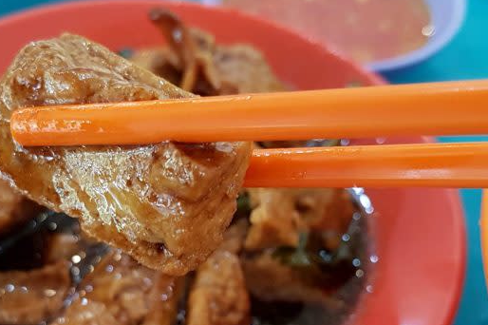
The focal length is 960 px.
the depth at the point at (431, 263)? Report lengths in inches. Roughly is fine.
Roughly 8 inches
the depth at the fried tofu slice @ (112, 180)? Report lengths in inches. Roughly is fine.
Roughly 6 inches
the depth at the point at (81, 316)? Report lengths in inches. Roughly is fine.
Roughly 8 inches
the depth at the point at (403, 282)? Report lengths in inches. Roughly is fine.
Roughly 8 inches
